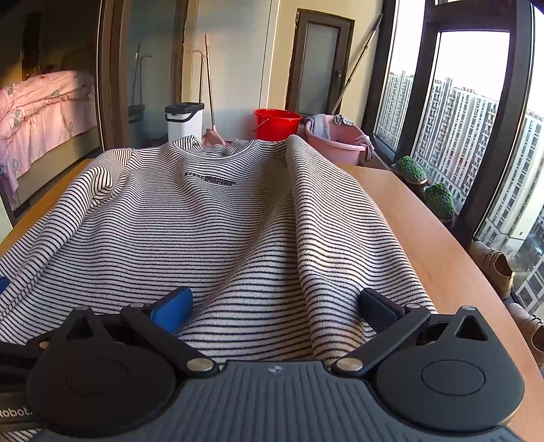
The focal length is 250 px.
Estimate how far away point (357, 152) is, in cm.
140.4
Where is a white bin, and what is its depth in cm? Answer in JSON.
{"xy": [184, 117], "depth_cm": 130.9}
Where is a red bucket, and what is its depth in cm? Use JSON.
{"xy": [276, 124], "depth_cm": 157.4}
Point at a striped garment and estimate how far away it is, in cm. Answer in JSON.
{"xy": [276, 240], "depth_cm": 13.9}
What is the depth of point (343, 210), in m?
0.166
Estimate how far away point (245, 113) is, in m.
1.800
